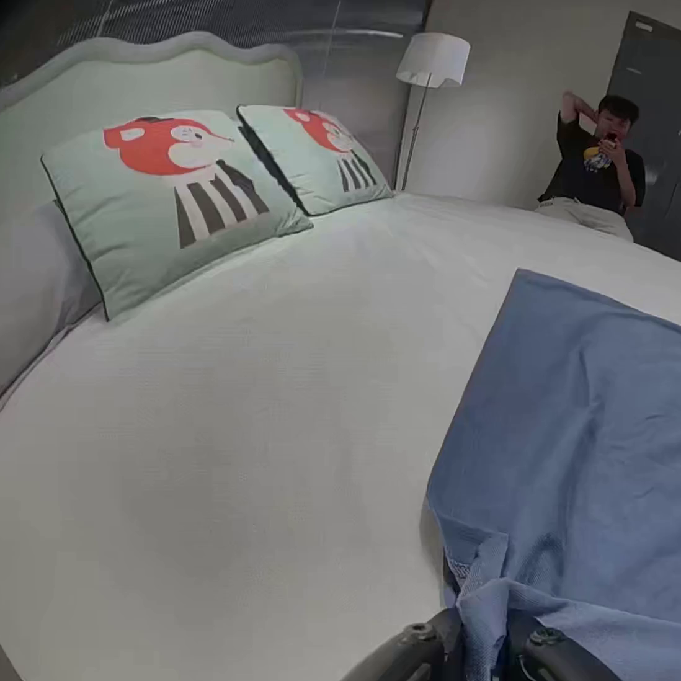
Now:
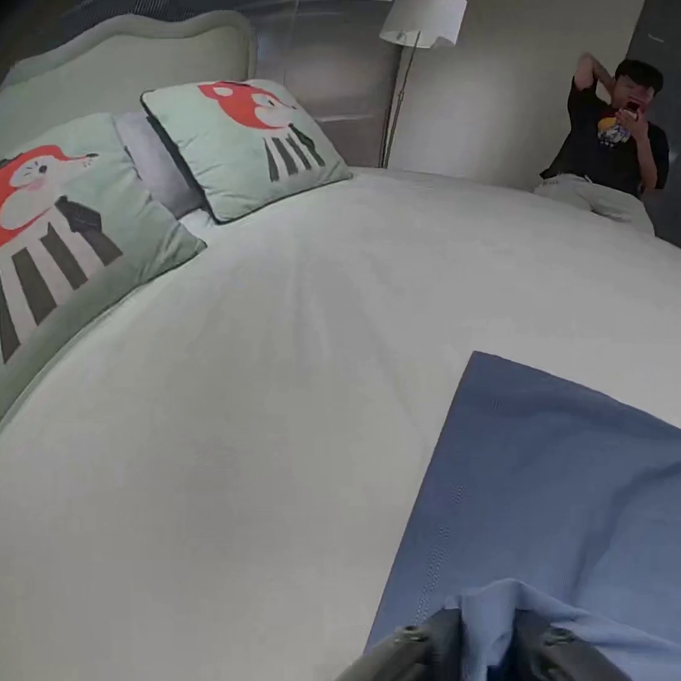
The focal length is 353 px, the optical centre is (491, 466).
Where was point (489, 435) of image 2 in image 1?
[540, 292]
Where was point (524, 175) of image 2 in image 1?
[525, 198]
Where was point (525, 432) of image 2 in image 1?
[556, 293]
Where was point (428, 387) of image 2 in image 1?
[503, 282]
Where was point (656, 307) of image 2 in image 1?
[628, 275]
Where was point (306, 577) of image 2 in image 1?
[466, 320]
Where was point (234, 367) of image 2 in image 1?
[391, 267]
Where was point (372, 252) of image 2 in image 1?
[443, 235]
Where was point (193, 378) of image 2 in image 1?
[364, 269]
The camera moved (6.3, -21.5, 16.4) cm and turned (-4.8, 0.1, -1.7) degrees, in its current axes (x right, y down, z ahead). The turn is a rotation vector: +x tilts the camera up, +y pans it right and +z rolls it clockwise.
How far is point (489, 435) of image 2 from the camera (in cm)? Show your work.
Same point in image 1: (540, 292)
Lens distortion: too large to triangulate
Depth by eye: about 19.7 cm
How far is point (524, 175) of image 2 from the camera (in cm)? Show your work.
Same point in image 1: (525, 198)
Lens distortion: too large to triangulate
Depth by eye: about 179.7 cm
